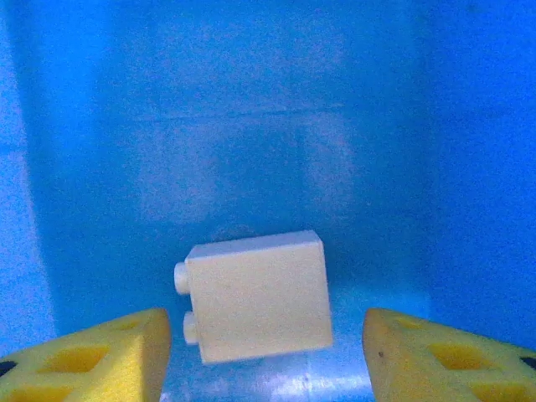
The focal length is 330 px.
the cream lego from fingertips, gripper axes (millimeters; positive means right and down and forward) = [-2, -9, 2]
